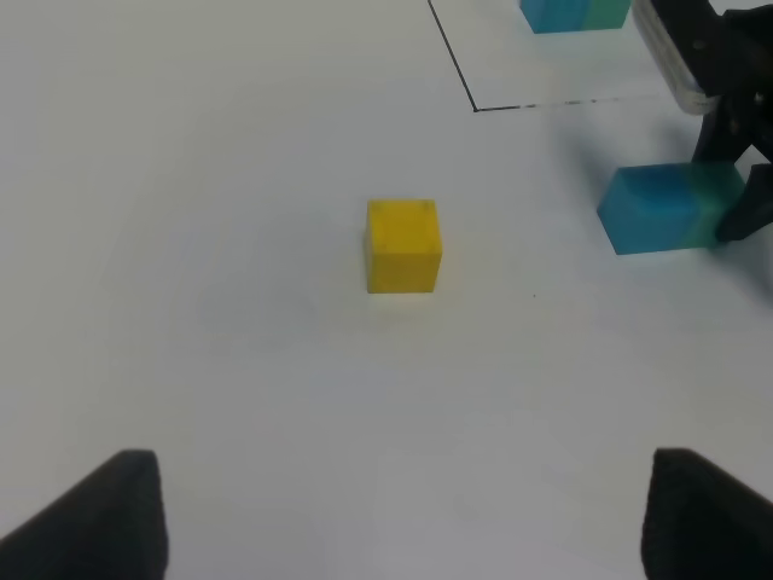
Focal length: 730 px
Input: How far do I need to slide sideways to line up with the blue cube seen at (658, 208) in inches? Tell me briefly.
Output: My estimate is 6.3 inches to the right.
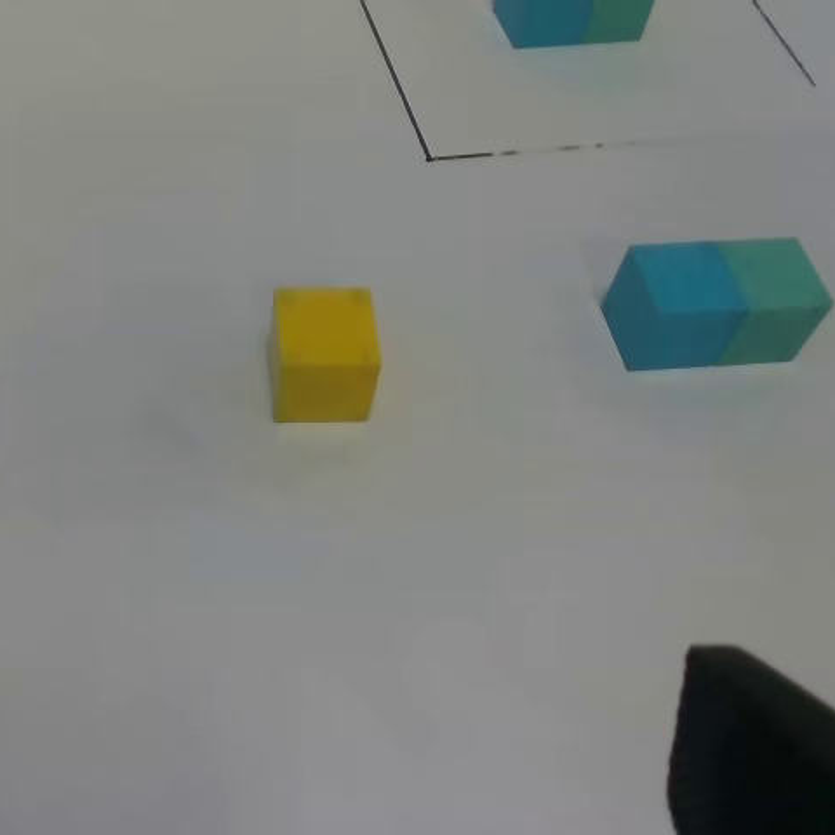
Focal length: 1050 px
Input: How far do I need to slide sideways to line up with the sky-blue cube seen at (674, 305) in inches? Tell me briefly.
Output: My estimate is 6.0 inches to the right.
